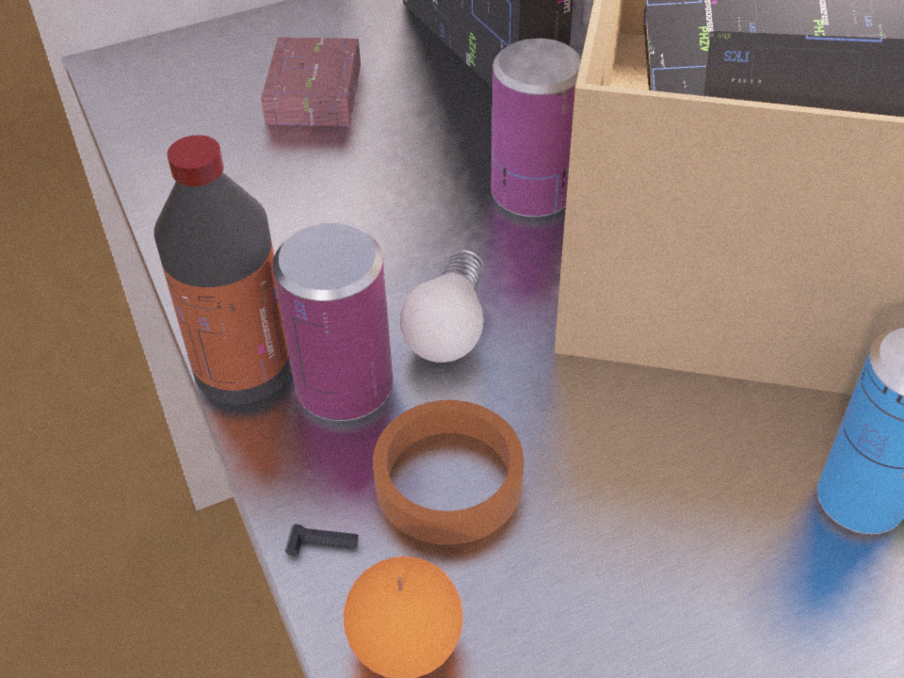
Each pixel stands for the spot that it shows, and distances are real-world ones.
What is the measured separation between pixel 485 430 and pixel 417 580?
0.147 m

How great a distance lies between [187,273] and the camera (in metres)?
0.670

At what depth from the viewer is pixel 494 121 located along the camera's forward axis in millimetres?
834

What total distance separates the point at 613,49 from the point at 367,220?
263 millimetres

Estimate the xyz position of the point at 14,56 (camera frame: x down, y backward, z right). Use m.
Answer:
(-0.576, -2.320, -0.894)

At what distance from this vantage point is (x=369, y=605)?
59.5 cm

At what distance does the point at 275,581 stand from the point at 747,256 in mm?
342

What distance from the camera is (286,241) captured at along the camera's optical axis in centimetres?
68.7

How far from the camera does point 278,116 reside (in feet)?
3.128

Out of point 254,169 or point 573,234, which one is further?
point 254,169

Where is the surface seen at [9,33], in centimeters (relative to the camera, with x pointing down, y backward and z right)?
(-64.0, -237.8, -92.6)

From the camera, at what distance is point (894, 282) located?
67.9cm

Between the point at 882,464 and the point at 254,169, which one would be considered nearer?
the point at 882,464

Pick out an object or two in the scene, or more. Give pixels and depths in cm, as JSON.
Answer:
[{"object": "bottle", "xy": [221, 277], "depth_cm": 67.2}, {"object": "box", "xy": [312, 82], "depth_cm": 95.4}]

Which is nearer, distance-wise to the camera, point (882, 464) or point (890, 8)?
point (882, 464)

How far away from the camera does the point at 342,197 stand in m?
0.899

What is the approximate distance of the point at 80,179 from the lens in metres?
2.057

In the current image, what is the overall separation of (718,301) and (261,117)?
44.7cm
